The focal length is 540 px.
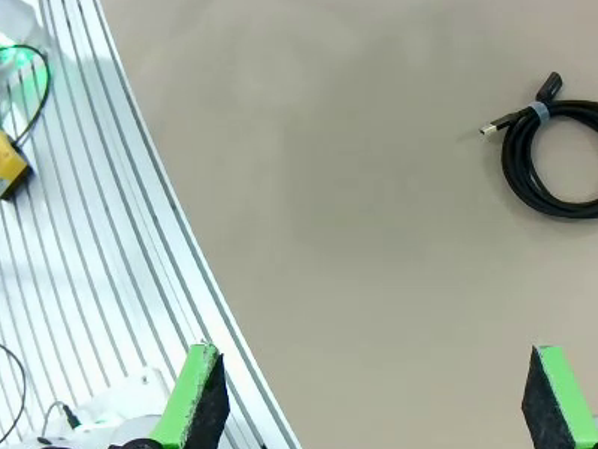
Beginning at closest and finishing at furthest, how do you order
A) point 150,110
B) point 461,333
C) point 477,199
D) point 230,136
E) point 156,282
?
point 461,333, point 477,199, point 230,136, point 150,110, point 156,282

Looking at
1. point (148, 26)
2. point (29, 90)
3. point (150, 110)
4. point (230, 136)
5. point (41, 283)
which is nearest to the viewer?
point (230, 136)

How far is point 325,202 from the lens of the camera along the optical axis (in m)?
0.483

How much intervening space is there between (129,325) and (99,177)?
0.723 feet

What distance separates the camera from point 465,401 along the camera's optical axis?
0.403 metres

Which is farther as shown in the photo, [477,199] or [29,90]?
[29,90]

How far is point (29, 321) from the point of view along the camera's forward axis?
2.301 ft

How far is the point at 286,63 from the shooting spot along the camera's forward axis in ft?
1.770

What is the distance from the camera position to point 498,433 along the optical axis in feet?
1.274

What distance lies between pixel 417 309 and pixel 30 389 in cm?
55.3

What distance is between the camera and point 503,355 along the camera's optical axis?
0.406 m

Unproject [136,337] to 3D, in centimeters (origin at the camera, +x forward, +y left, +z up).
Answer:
(65.2, 20.6, -14.1)

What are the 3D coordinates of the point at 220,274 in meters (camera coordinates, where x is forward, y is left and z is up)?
(0.487, 0.072, -0.045)

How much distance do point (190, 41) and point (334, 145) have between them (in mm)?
222

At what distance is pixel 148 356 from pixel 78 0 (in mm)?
658

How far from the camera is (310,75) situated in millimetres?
528

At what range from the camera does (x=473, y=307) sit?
1.389 feet

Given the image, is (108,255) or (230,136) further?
(108,255)

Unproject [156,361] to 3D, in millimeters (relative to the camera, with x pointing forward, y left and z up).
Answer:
(636, 177, -167)

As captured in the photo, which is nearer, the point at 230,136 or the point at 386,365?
the point at 386,365

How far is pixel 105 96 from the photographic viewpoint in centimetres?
78.4

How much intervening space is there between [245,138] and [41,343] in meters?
0.429

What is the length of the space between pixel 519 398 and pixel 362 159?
25.0cm
